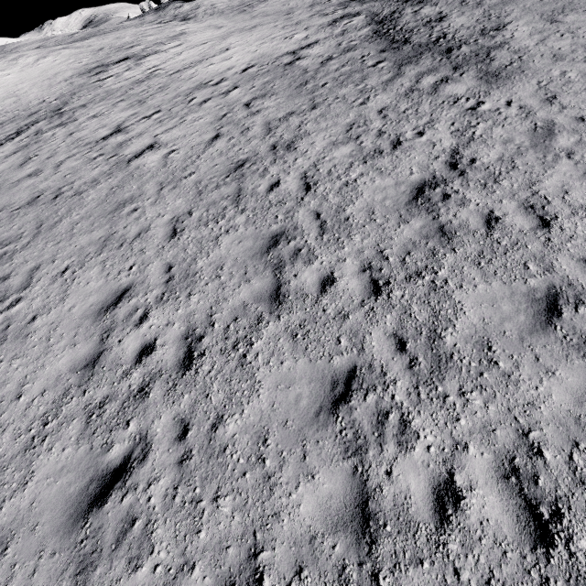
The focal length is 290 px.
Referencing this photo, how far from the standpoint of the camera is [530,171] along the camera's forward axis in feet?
24.8

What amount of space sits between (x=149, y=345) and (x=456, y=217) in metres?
7.62

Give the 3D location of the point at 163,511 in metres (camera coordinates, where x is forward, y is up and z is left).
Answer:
(4.36, -3.25, 1.93)

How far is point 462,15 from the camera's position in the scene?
15.5 meters

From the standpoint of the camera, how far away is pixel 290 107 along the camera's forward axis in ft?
39.7

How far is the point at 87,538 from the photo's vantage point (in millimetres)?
4305

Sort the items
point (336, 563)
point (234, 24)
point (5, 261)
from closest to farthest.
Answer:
1. point (336, 563)
2. point (5, 261)
3. point (234, 24)

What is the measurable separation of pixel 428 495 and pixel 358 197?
266 inches

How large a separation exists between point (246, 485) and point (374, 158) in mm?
8996

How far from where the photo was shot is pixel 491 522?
3.74 m

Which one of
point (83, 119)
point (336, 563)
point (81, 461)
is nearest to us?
point (336, 563)

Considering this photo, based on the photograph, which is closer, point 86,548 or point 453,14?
point 86,548

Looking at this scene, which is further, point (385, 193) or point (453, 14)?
point (453, 14)

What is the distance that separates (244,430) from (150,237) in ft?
20.4

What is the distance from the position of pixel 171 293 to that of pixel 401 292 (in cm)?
525

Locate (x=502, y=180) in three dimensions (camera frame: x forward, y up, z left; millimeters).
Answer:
(7539, 2886, -5383)

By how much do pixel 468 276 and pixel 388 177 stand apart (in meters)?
3.91

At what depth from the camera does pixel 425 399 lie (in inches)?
187

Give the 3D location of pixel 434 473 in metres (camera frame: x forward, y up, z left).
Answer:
(4.13, -2.55, -1.99)

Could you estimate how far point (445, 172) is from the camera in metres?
8.10

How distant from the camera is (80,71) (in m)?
20.2

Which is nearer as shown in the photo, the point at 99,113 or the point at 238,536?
the point at 238,536

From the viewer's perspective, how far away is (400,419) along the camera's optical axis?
4609 millimetres
